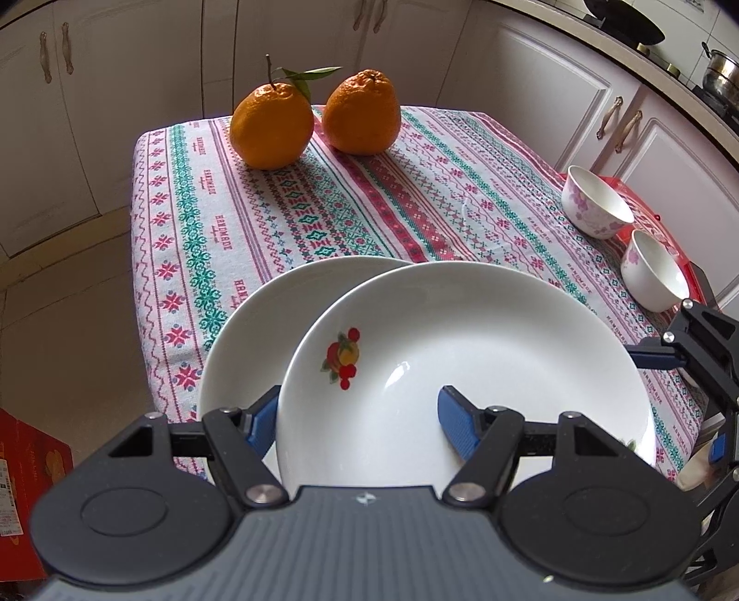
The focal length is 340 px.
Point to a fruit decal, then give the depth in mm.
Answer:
[348, 356], 156 mm

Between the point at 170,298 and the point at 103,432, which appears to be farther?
the point at 103,432

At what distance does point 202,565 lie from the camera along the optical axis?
0.039 metres

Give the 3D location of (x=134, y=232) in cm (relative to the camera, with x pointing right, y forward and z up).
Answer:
(-19.3, 23.5, 6.5)

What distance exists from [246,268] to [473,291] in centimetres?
15.2

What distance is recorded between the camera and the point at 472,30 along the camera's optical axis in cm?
84.1

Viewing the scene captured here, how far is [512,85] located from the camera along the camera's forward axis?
83.6 cm

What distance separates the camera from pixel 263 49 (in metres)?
0.686

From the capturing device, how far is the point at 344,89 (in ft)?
0.925

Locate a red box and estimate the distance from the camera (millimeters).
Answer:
(647, 217), 528 millimeters

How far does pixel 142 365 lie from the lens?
2.370 feet

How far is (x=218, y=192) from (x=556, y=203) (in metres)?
0.410

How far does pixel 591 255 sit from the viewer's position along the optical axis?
34.5 cm

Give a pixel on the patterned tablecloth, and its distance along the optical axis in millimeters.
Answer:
(324,208), 281 millimeters

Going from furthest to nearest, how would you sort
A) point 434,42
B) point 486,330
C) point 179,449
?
1. point 434,42
2. point 486,330
3. point 179,449

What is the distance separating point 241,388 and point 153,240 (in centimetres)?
15.7

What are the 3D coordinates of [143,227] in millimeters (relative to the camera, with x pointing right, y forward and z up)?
(-182, 233, 68)

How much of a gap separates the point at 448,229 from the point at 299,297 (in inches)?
7.16

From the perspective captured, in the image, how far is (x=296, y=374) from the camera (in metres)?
0.136

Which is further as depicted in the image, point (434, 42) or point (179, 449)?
point (434, 42)
